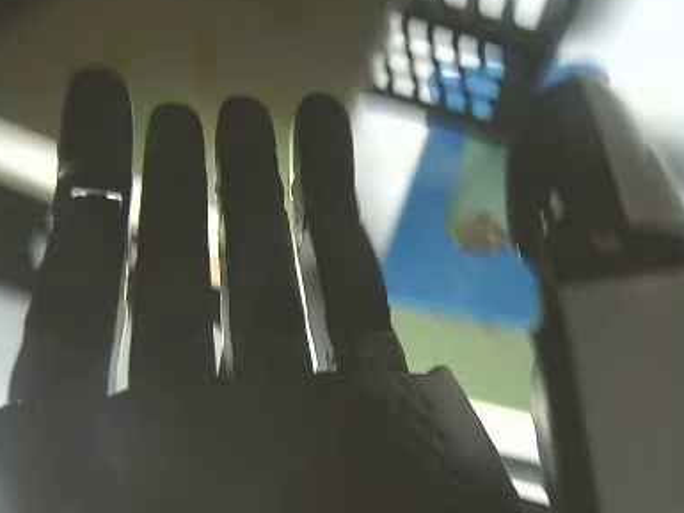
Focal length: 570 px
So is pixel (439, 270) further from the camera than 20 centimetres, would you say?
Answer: yes
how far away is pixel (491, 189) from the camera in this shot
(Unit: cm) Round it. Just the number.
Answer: 39
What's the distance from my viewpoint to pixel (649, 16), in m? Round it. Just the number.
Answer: 0.33
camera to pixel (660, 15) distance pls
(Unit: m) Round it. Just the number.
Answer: 0.33
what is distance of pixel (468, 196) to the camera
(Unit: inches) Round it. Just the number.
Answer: 15
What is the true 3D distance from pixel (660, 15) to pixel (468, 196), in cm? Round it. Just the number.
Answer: 15
